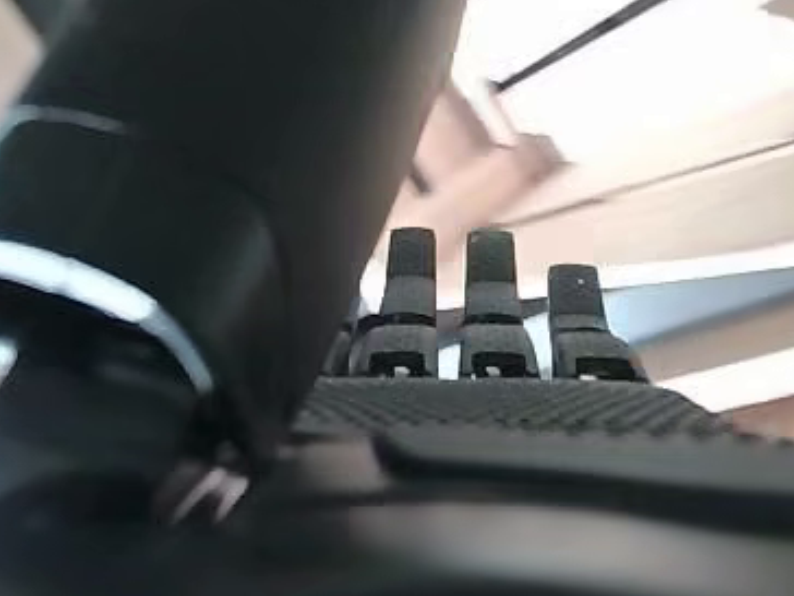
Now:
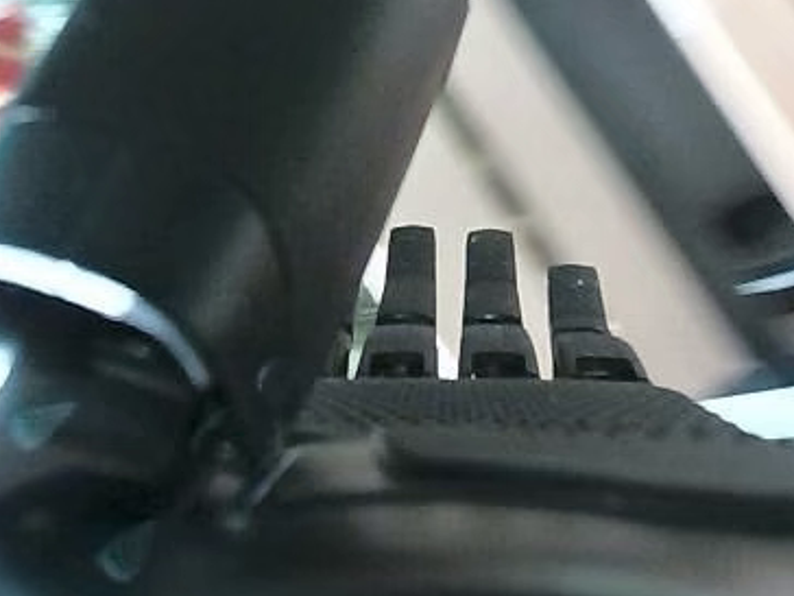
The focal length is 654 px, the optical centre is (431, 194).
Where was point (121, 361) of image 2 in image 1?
on the gripper
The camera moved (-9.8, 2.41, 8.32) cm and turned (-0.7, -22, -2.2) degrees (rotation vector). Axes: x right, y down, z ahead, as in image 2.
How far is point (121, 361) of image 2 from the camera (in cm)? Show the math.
In image 1: it moves with the camera, so can't triangulate
Depth ≈ 5.5 cm
